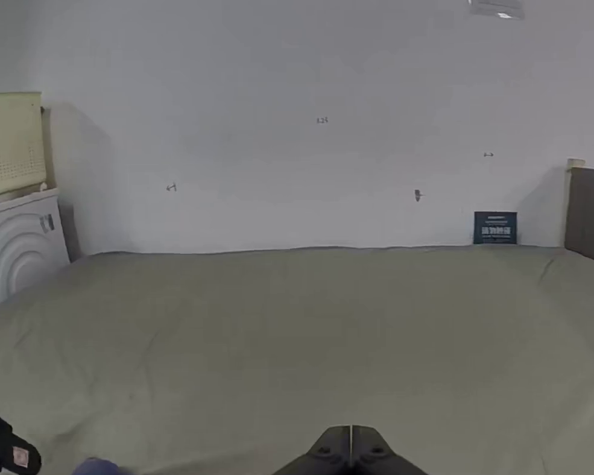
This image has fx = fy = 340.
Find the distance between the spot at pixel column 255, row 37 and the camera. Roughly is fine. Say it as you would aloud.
one hundred nineteen centimetres
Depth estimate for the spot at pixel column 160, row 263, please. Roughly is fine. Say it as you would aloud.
one hundred twenty-one centimetres
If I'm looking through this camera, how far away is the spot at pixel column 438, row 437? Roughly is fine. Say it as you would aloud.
thirty-four centimetres
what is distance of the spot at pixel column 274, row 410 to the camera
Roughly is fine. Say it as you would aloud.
forty-two centimetres
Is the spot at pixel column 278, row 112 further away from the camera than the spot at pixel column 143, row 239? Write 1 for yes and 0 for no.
0
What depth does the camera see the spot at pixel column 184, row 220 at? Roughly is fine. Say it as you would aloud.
one hundred forty-one centimetres
